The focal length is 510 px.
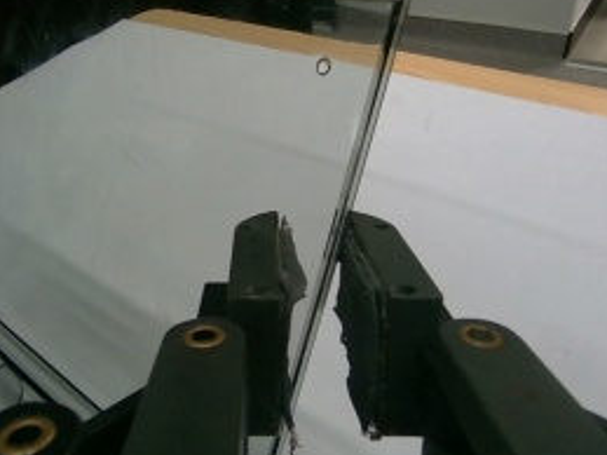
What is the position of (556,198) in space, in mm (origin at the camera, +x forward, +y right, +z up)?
(250, 120, 14)

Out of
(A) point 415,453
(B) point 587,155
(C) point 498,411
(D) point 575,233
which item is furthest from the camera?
(B) point 587,155

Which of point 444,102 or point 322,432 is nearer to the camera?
point 322,432

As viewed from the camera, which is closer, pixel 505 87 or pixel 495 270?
pixel 495 270

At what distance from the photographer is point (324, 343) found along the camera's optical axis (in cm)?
20.6

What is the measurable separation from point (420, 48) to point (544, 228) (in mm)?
1546

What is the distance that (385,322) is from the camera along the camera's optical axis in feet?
0.25

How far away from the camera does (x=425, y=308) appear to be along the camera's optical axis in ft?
0.25

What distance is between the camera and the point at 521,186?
25.7 centimetres

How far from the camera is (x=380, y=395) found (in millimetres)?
79

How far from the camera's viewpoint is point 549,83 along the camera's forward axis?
348 millimetres

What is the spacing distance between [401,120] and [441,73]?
82mm

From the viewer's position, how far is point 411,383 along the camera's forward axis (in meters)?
0.08

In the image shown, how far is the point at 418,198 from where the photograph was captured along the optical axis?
260 millimetres

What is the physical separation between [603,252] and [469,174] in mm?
71

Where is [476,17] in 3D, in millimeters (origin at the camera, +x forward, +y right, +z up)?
(1558, 517, 629)

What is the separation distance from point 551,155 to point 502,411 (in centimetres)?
24.3

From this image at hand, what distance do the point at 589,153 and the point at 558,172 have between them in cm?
2.3

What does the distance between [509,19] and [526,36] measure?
0.07m

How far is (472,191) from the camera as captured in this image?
25.9 cm

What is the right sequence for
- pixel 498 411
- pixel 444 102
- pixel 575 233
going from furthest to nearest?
pixel 444 102, pixel 575 233, pixel 498 411

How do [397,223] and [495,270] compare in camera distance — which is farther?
[397,223]

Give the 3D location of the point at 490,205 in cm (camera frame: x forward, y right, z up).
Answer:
(25.1, 9.0, 1.1)
